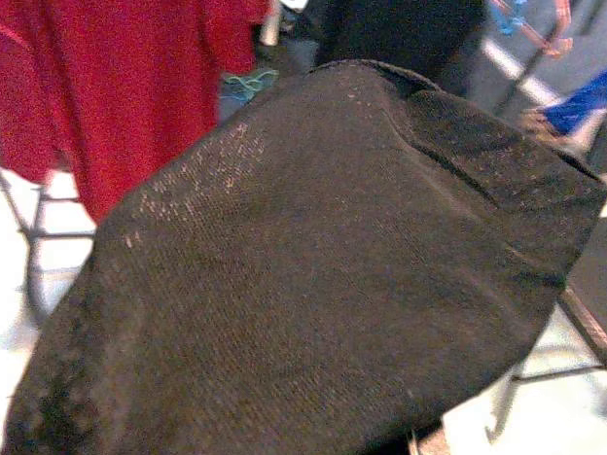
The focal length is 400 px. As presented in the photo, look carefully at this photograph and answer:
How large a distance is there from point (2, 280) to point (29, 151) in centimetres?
51.0

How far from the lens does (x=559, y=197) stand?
93 mm

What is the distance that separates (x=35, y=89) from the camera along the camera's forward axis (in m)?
0.435

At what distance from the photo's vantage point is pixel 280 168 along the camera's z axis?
0.073 metres

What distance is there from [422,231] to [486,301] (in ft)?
0.061

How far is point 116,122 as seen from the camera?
0.533 metres

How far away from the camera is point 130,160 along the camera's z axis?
586 mm

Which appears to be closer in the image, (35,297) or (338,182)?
(338,182)

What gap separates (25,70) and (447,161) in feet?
1.605

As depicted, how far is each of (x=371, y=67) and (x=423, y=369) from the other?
0.228ft

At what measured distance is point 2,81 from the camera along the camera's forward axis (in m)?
0.414

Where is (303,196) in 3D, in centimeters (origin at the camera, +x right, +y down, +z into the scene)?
(0.0, -0.6, 7.3)

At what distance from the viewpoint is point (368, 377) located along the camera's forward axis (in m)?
0.061

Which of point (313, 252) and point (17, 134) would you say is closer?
point (313, 252)

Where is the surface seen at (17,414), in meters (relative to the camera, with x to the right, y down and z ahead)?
(-0.040, 0.027, 0.056)

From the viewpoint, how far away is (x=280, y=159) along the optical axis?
7.3 cm

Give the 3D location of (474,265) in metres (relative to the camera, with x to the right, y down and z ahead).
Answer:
(0.035, 0.008, 0.079)

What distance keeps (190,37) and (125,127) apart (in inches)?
6.11

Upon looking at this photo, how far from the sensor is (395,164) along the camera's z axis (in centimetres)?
8.1

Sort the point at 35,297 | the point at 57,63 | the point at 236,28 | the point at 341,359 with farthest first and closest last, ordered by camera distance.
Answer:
the point at 35,297 > the point at 236,28 > the point at 57,63 > the point at 341,359

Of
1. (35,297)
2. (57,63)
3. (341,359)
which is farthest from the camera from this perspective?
(35,297)
